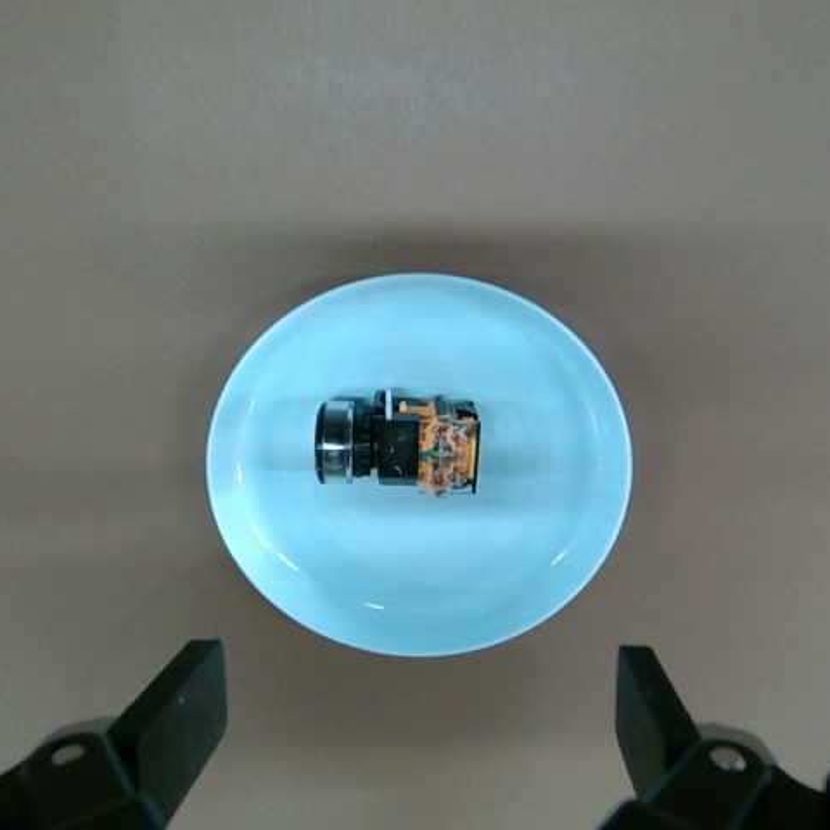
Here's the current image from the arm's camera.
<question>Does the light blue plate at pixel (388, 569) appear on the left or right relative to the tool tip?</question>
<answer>left</answer>
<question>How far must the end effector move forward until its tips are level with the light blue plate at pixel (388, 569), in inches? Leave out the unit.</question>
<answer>6.4</answer>
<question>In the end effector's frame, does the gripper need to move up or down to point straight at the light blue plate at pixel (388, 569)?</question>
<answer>down</answer>
